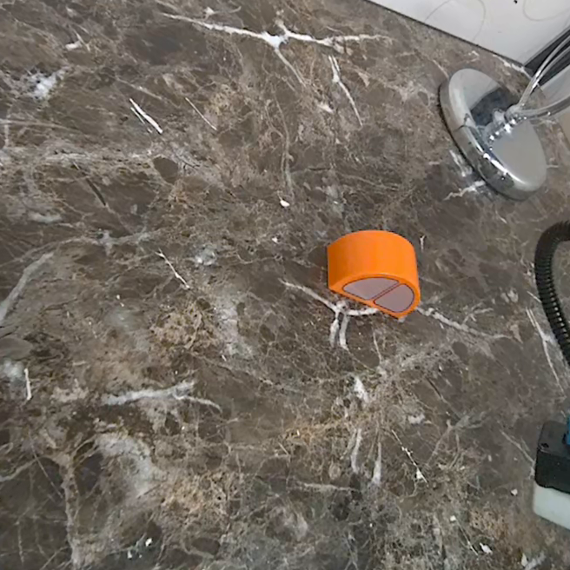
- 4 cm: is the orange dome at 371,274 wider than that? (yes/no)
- Yes.
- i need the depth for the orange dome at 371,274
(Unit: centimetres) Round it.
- 36 cm.
